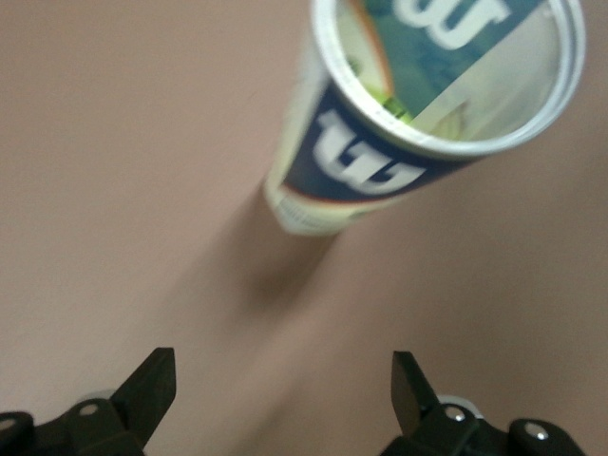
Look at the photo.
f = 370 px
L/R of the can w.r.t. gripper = right
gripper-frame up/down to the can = 5.0 in up
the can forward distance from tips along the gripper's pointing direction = 0.5 in
